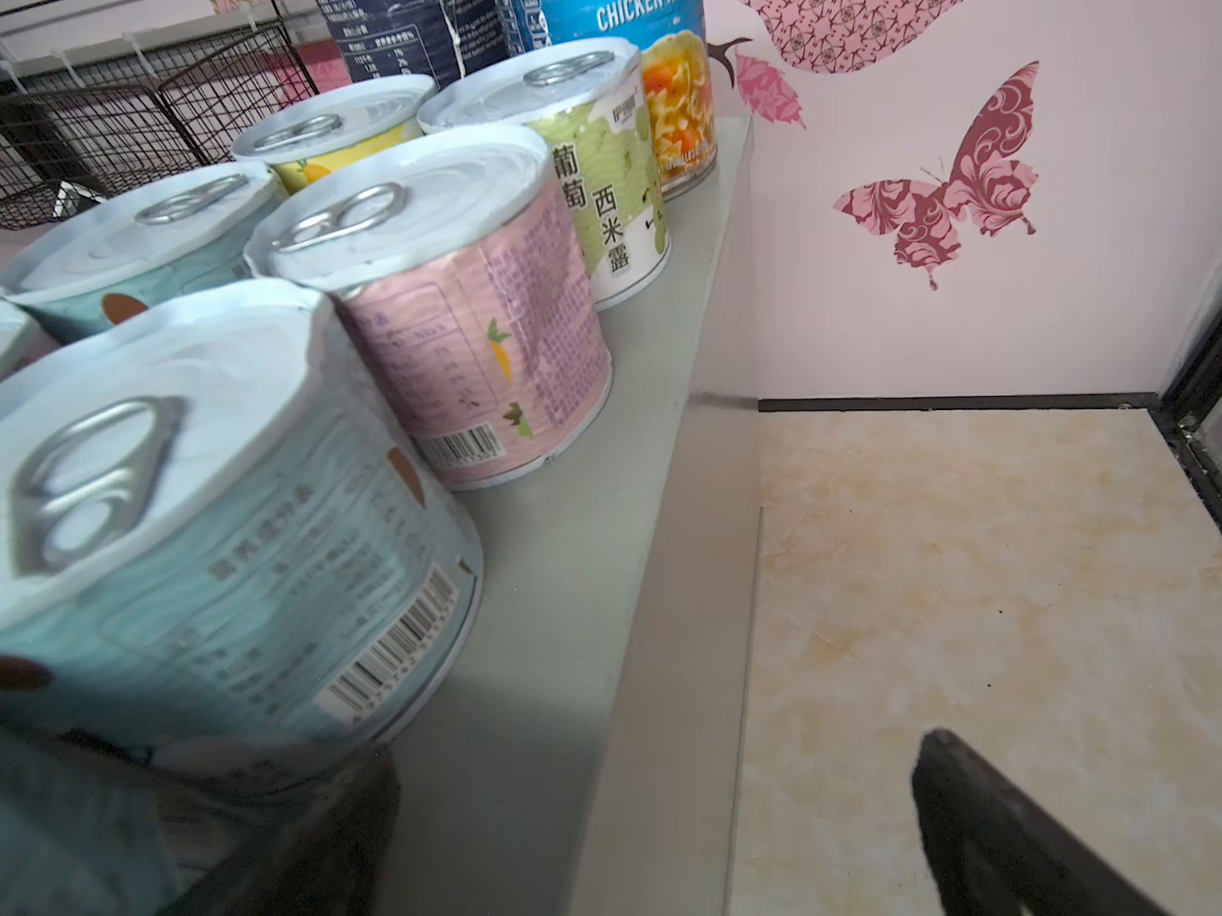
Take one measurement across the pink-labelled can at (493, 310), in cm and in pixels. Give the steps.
Physical size: about 9.3 cm
Edge pixels: (360, 163), (592, 420)
Size in pixels = sqrt((592 - 360)^2 + (420 - 163)^2) = 346 px
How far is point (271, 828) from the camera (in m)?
0.072
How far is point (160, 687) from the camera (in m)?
0.077
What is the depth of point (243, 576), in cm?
7.6
